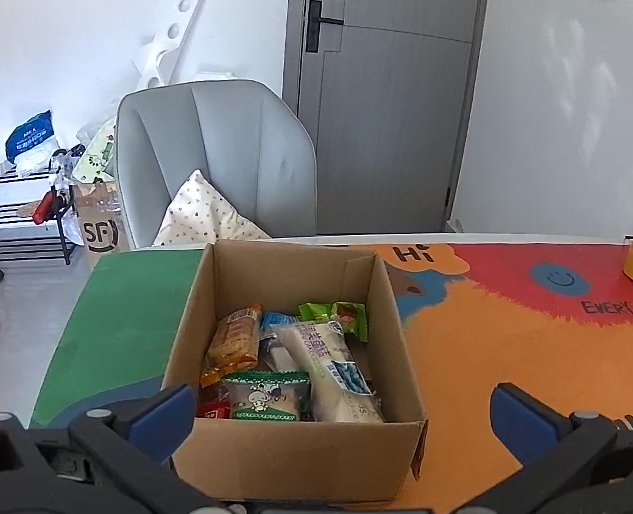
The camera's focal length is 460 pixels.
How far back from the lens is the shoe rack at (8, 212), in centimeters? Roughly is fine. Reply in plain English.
The shoe rack at (8, 212) is at a depth of 182 centimeters.
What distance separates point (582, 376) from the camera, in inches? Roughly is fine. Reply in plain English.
Point (582, 376) sits 16 inches from the camera.
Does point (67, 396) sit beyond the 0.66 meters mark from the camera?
no
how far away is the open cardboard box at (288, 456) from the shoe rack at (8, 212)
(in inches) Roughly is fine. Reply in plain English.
distance from the shoe rack at (8, 212) to the open cardboard box at (288, 456) is roughly 86 inches
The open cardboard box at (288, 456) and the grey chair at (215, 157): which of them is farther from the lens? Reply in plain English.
Of the open cardboard box at (288, 456) and the grey chair at (215, 157), the one with the larger depth is the grey chair.
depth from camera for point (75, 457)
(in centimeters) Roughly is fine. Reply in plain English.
From the viewpoint of this photo, point (75, 457) is 8 centimeters away.
